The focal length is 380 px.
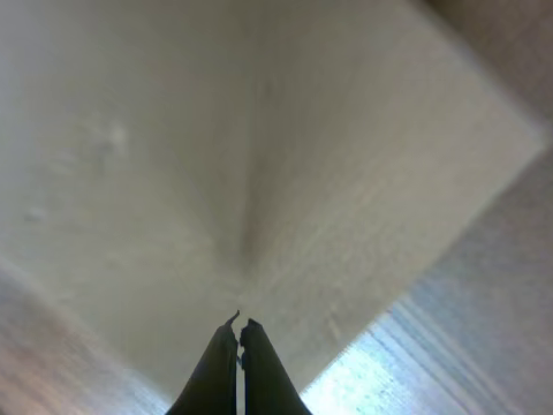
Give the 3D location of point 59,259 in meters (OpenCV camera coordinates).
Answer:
(-0.150, 0.036, 0.244)

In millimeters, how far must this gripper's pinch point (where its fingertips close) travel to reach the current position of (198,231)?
135

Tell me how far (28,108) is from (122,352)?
181mm

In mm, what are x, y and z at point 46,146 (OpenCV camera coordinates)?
(-143, -38, 220)

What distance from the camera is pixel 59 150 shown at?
0.220 metres

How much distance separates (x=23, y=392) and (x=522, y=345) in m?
0.379

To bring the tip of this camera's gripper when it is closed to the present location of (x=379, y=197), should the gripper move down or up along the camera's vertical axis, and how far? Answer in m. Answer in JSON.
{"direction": "up", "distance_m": 0.040}

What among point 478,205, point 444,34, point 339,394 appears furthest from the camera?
point 339,394

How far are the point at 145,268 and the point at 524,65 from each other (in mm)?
236

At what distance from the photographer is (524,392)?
250 millimetres

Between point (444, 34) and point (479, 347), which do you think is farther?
point (479, 347)

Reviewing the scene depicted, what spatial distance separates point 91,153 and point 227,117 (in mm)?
88

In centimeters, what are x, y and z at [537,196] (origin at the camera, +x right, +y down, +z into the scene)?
(13.9, -0.6, 21.3)

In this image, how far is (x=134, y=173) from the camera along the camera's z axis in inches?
8.60

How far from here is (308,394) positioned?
0.268m

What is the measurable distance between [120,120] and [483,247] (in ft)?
0.728

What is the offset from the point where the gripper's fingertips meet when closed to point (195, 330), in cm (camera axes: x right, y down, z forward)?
(-4.5, 4.6, 14.7)

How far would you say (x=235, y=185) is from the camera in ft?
0.699

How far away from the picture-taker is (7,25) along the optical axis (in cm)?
20.2

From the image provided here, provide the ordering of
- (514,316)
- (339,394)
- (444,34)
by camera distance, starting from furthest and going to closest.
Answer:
(339,394)
(514,316)
(444,34)

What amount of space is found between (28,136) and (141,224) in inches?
3.54

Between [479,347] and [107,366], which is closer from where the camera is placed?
[479,347]

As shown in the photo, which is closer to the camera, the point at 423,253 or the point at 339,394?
the point at 423,253

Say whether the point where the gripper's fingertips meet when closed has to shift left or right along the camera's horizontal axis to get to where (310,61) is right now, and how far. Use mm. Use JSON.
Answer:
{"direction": "right", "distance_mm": 26}

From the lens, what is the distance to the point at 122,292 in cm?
24.2

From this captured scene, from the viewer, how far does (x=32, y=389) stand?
0.298 m

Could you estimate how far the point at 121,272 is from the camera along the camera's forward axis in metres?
0.237
